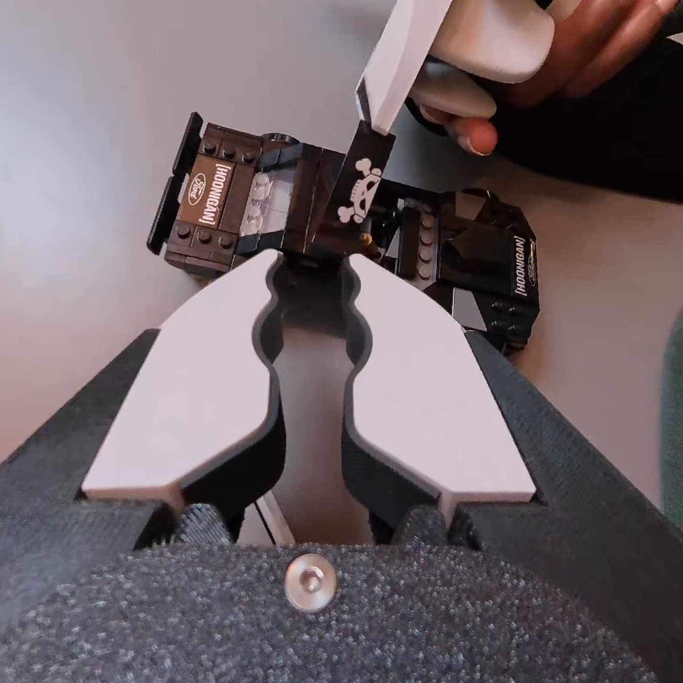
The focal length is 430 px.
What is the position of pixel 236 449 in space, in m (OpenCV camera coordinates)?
(-0.017, 0.017, 0.070)

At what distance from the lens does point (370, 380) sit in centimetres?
8.4

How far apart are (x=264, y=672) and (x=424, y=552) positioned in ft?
0.071

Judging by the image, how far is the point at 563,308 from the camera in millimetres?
224

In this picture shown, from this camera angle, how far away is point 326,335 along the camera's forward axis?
0.186m

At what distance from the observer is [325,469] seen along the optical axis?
17.3 cm

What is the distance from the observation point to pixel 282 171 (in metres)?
0.161

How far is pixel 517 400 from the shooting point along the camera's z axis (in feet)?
0.269

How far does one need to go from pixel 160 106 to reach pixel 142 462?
0.628 ft

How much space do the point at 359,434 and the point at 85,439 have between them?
0.045m

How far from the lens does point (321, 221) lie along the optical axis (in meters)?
0.144

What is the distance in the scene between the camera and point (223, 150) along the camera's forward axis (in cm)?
16.3

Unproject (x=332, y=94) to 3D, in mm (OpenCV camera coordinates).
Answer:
(-6, -137, 220)

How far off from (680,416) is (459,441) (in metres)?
0.201

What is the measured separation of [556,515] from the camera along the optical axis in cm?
6.6

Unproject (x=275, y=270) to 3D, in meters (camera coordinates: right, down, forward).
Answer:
(-0.018, -0.020, 0.114)
